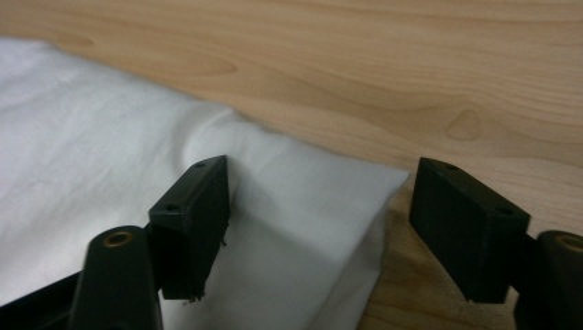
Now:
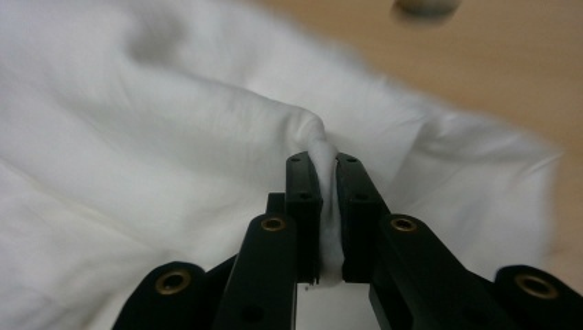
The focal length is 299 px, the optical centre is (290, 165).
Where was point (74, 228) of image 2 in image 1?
out of view
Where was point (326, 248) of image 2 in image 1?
moved
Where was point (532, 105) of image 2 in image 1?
[531, 97]
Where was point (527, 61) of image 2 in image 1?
[518, 26]
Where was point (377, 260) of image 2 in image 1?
on the gripper
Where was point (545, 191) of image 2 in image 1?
hidden
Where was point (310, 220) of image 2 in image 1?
on the gripper
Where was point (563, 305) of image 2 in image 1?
on the gripper
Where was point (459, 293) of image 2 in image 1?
on the gripper
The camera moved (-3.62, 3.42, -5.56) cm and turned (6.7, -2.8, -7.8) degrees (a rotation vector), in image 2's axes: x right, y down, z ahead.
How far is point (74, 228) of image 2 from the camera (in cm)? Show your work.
Match in image 1: out of view, so can't triangulate
Depth: about 17.3 cm
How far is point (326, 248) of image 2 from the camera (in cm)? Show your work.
Match in image 1: it moved, so can't triangulate
Depth: about 8.5 cm
